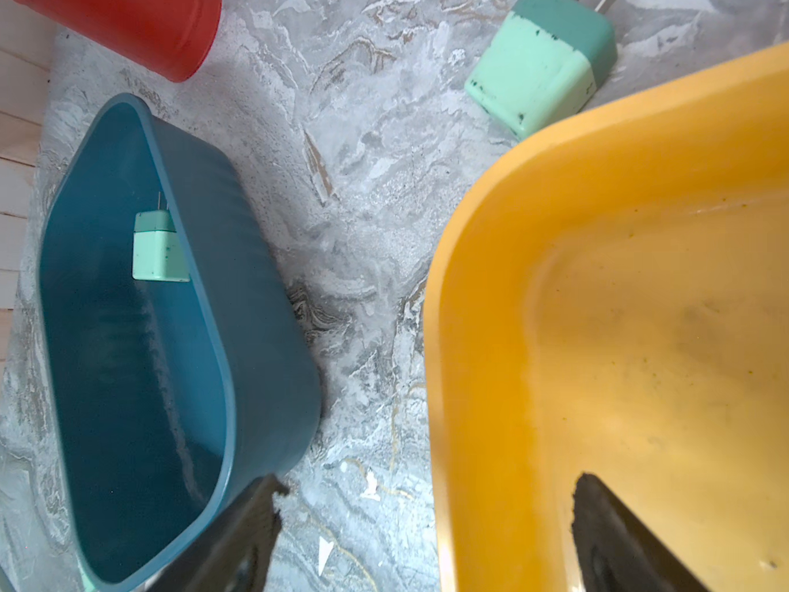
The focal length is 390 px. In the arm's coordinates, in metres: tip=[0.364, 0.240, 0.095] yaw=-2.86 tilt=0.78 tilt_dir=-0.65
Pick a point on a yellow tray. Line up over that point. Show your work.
Yellow tray: pixel (716, 285)
Spot straight below the gripper: (497, 457)
Gap right in the image ≈ 0.068 m
Gap up in the image ≈ 0.054 m
Image right, in the arm's axes = (cos(yaw), sin(yaw)) = (cos(-2.86), sin(-2.86)) = (-0.961, -0.278)
Image up, in the arm's axes = (-sin(yaw), cos(yaw)) = (0.278, -0.961)
Move = gap right × image right + gap up × image up = 0.068 × (-0.961, -0.278) + 0.054 × (0.278, -0.961) = (-0.050, -0.071) m
Target = tip + move = (0.364, 0.240) + (-0.050, -0.071) = (0.314, 0.169) m
Distance to move = √((-0.050)² + (-0.071)²) = 0.087 m
Lined up to begin with (within 0.02 m)? 0.087 ≥ 0.02, so no
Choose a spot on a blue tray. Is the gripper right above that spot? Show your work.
Blue tray: pixel (186, 376)
Spot straight below the gripper: (497, 457)
Gap right in the image ≈ -0.248 m
Gap up in the image ≈ 0.010 m
Image right, in the arm's axes = (cos(yaw), sin(yaw)) = (cos(-2.86), sin(-2.86)) = (-0.961, -0.278)
Image up, in the arm's axes = (-sin(yaw), cos(yaw)) = (0.278, -0.961)
Move = gap right × image right + gap up × image up = -0.248 × (-0.961, -0.278) + 0.010 × (0.278, -0.961) = (0.241, 0.059) m
Target = tip + move = (0.364, 0.240) + (0.241, 0.059) = (0.605, 0.299) m
Distance to move = √(0.241² + 0.059²) = 0.248 m
Lined up (within 0.02 m)? 0.248 ≥ 0.02, so no
